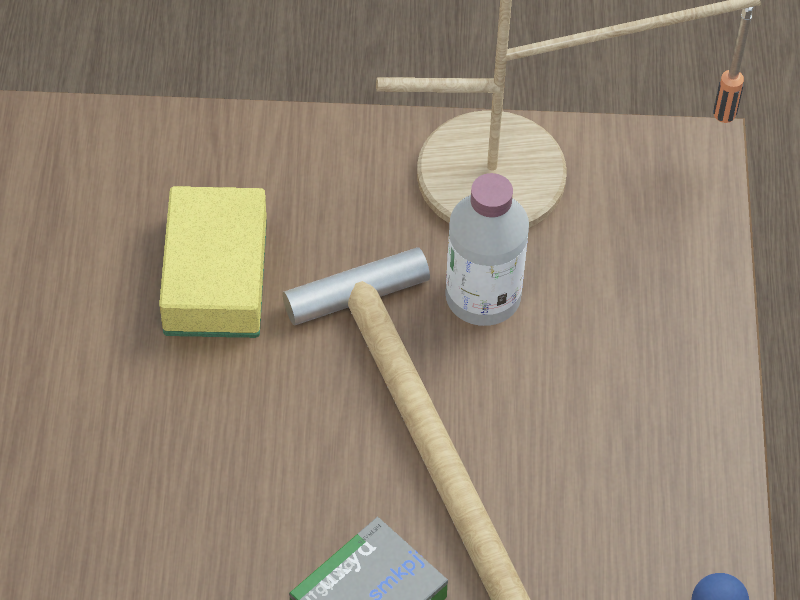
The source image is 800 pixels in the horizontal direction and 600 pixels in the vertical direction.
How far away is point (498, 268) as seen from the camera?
1.613 m

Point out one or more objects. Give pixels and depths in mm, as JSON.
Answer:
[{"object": "sponge", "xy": [213, 262], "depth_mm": 1653}, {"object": "bottle", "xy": [486, 253], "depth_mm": 1598}]

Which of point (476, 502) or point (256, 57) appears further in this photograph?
point (256, 57)

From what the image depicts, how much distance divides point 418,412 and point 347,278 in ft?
0.420

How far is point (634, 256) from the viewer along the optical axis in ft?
5.621

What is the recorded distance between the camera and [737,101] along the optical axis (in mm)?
1696

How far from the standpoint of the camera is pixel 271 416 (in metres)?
1.627

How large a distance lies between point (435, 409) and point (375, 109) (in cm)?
29.9

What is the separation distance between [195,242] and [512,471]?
29.5cm

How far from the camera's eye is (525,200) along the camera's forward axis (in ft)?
5.657

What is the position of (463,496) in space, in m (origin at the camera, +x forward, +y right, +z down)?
(1.563, 0.045, 0.139)

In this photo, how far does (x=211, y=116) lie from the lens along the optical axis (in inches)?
70.24

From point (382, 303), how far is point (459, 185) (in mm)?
131

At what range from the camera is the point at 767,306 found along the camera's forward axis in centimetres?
278.2

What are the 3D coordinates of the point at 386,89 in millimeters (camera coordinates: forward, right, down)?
(1644, -10, -157)

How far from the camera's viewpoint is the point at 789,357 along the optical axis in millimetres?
2740

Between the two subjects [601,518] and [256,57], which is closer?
[601,518]

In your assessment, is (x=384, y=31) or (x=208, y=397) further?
(x=384, y=31)
